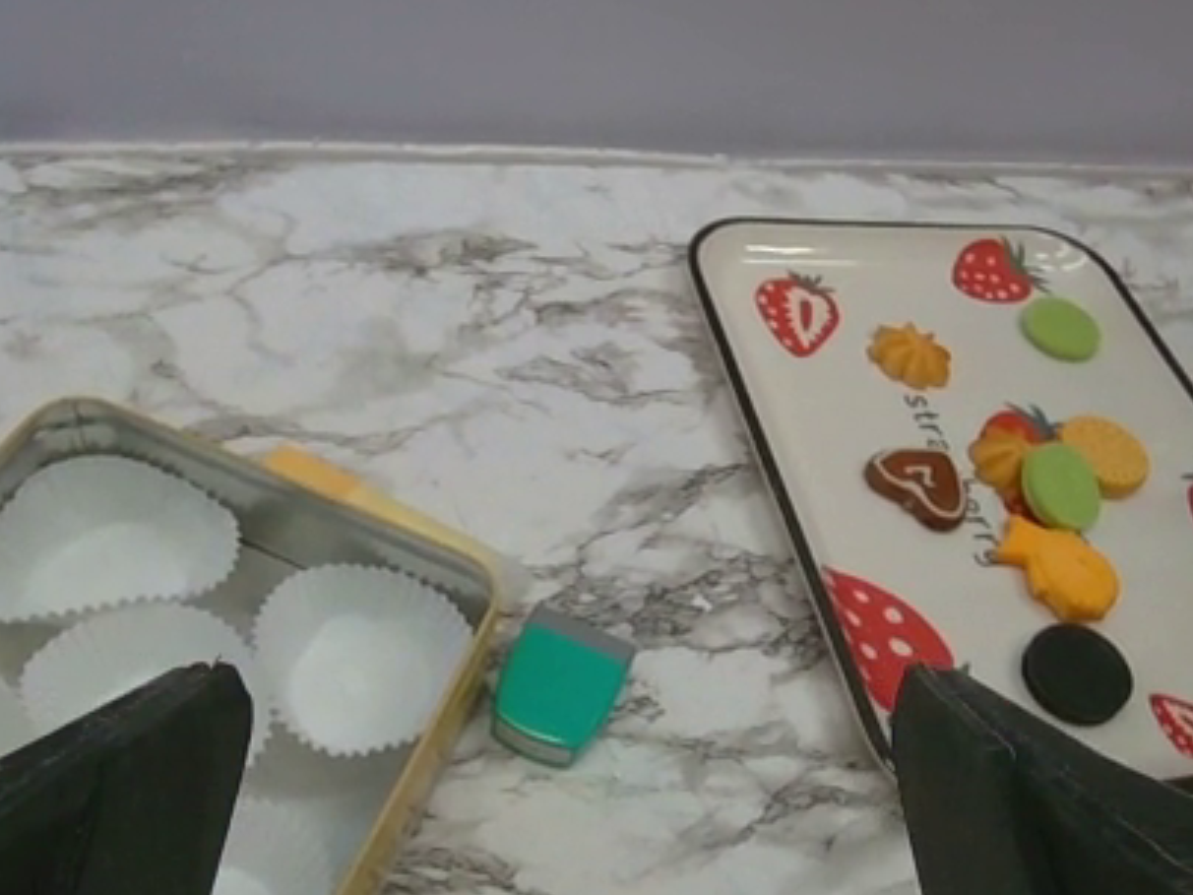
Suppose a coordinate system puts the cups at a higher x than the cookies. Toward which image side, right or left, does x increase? left
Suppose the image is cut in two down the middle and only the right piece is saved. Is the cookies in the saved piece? yes
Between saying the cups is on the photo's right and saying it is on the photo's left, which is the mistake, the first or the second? the first
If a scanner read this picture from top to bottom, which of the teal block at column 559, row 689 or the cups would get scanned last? the teal block
